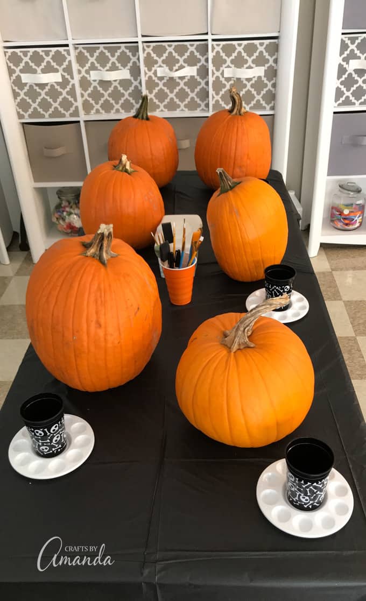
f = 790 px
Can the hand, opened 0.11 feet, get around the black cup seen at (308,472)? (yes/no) no
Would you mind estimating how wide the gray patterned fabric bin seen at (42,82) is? around 0.9 feet
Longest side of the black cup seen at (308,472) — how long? around 0.4 feet
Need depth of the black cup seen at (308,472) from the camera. around 4.5 feet
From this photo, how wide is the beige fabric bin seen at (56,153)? around 0.9 feet
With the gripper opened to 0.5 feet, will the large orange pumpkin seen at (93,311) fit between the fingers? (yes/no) no
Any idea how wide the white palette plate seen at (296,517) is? around 0.6 feet
